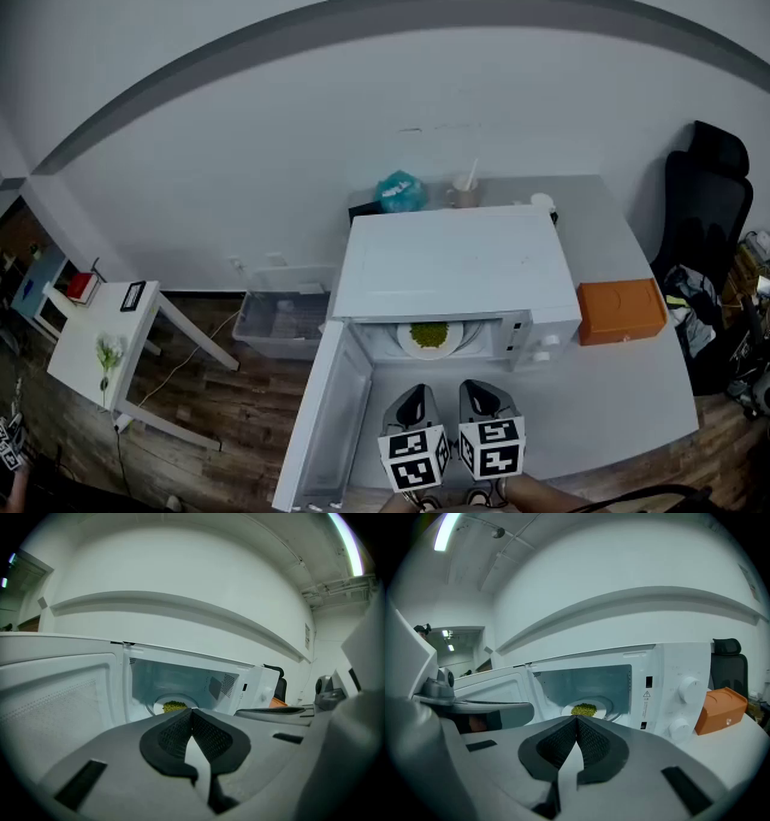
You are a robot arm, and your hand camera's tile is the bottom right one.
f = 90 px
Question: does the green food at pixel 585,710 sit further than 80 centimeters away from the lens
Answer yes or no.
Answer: no

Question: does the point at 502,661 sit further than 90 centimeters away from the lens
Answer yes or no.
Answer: yes

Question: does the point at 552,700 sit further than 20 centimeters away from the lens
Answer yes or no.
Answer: yes

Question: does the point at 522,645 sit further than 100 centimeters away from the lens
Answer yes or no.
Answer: yes

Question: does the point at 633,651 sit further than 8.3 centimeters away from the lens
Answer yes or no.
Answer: yes

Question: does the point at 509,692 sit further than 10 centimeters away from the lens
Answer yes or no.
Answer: yes

